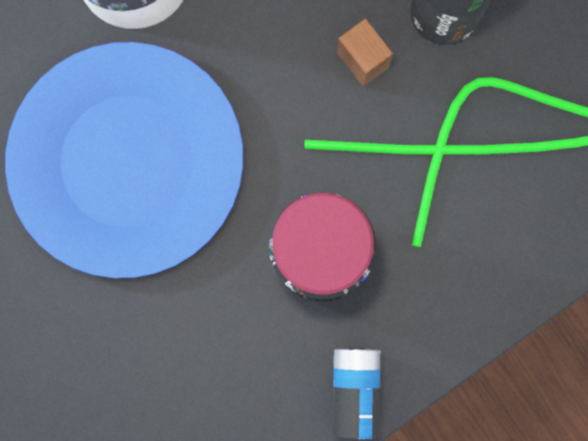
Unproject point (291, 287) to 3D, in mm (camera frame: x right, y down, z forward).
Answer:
(-2, 43, 597)

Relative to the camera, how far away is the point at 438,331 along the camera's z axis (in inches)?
26.58

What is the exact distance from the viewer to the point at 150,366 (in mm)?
678

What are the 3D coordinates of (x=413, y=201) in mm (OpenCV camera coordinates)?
(90, -14, 686)

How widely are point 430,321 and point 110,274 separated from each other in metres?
0.238

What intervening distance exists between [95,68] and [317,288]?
25.5 centimetres

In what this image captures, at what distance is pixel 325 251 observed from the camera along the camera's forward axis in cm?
58.0

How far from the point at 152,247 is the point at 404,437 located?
0.832m

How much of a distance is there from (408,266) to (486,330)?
7.4 cm

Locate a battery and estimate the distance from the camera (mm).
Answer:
[356,393], 639 mm

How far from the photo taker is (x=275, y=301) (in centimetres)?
68.0

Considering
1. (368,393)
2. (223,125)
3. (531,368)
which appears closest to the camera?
(368,393)

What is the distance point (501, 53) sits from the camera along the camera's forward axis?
0.697 meters

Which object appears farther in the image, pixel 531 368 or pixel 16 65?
pixel 531 368

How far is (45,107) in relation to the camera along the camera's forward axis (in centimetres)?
68.8

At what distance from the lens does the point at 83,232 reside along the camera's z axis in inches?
26.76

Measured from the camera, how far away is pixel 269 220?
687 millimetres

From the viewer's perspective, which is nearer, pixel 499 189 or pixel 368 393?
pixel 368 393
